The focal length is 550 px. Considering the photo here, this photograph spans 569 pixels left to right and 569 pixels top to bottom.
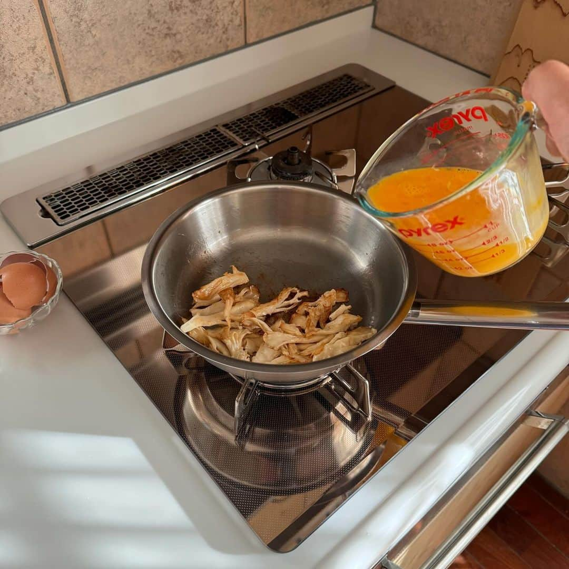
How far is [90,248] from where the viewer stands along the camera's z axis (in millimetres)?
757

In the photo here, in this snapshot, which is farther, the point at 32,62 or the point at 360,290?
the point at 32,62

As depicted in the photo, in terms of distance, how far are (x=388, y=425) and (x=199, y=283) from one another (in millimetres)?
280

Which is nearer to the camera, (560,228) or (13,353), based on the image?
(13,353)

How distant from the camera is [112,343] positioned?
0.65 m

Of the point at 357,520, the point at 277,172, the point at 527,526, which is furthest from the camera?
the point at 527,526

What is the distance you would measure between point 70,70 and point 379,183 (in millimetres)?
585

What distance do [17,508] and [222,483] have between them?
19 centimetres

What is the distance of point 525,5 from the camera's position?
91 centimetres

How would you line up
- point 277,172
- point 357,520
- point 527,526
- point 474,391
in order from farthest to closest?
1. point 527,526
2. point 277,172
3. point 474,391
4. point 357,520

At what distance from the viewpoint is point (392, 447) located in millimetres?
561

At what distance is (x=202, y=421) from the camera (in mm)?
578

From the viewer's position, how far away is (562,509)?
1.27 metres

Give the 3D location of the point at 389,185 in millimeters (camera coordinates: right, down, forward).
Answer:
(106, -101, 562)

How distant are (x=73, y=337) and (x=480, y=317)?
456 millimetres

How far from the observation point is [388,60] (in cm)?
115

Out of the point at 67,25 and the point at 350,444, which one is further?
the point at 67,25

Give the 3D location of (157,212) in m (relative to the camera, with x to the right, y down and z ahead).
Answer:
(-0.19, -0.11, 0.81)

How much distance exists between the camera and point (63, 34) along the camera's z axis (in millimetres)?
835

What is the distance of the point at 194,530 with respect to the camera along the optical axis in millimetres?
500

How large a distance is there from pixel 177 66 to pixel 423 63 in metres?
0.51

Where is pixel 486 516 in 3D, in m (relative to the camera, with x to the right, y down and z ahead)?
(0.28, 0.32, 0.77)

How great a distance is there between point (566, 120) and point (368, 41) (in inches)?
33.2
